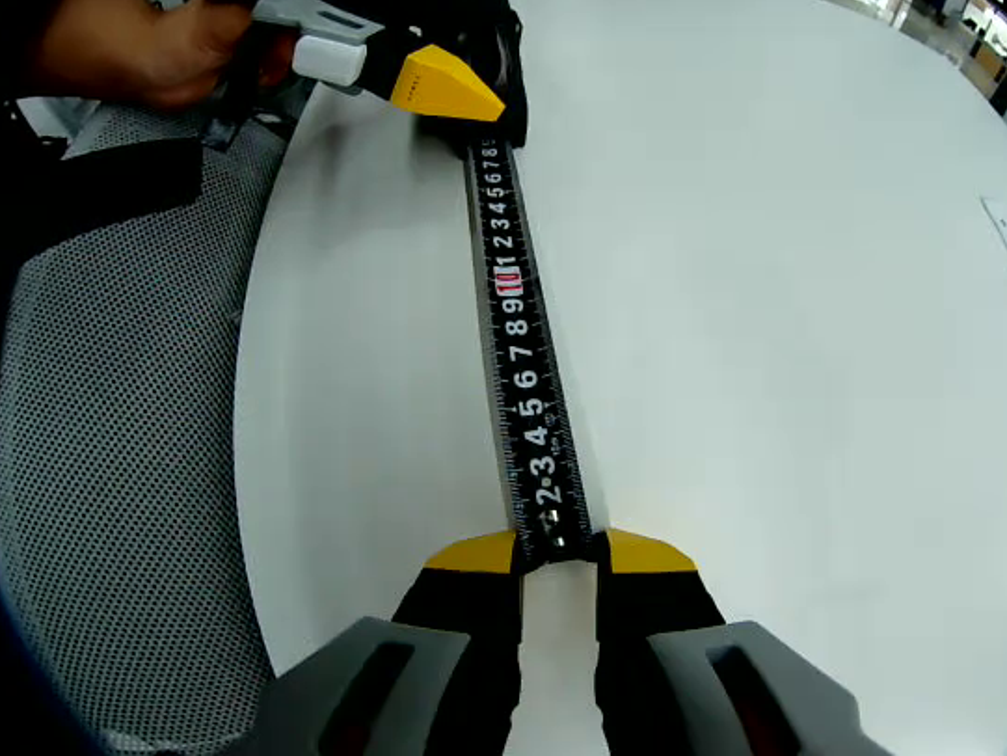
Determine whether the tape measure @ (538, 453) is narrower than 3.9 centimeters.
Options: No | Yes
Yes

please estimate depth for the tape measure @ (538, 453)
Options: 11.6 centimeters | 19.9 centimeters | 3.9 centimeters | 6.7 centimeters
11.6 centimeters

